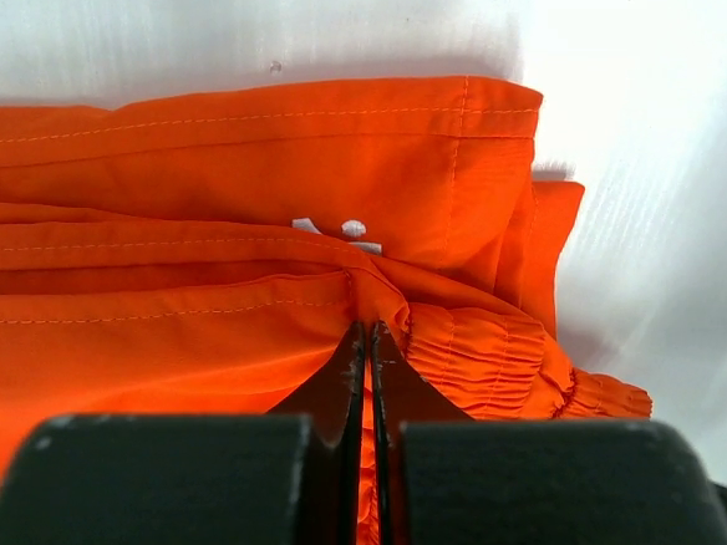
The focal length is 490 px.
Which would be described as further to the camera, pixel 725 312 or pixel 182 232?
pixel 725 312

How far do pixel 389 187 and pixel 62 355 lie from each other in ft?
0.349

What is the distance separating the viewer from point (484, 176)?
142mm

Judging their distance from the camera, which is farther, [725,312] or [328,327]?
[725,312]

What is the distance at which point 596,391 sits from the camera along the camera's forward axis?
17.8cm

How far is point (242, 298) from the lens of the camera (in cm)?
14.5

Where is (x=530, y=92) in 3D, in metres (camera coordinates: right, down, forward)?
(0.046, -0.051, 0.135)

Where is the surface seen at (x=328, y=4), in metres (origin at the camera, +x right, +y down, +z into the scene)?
(-0.010, -0.071, 0.126)

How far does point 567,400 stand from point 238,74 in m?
0.154

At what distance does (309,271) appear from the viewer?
0.150 metres

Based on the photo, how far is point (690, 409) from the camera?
235mm

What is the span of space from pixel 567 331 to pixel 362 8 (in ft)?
0.467

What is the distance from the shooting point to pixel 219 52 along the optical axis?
129mm

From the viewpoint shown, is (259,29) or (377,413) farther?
(259,29)

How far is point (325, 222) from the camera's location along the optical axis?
150mm

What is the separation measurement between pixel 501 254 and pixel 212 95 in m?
0.101

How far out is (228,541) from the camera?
1.17 inches

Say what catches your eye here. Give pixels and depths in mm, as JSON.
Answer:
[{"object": "gathered waistband", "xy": [493, 355], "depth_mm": 154}]
